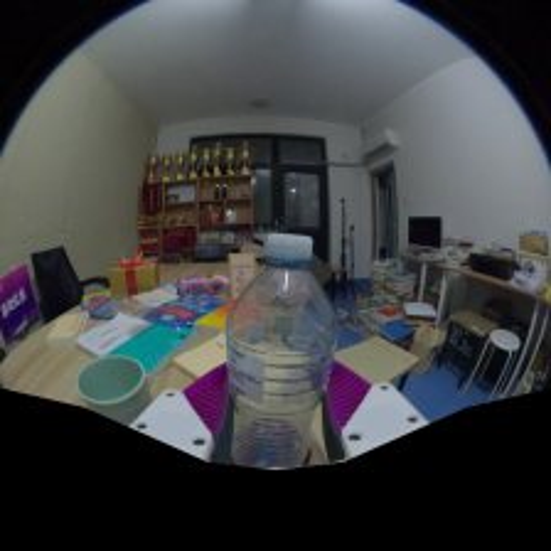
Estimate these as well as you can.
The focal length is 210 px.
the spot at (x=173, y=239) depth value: 117 inches.
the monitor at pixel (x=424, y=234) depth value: 82 inches.
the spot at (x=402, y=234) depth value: 104 inches.
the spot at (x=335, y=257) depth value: 144 inches.
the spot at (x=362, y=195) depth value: 139 inches.
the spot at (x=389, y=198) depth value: 126 inches.
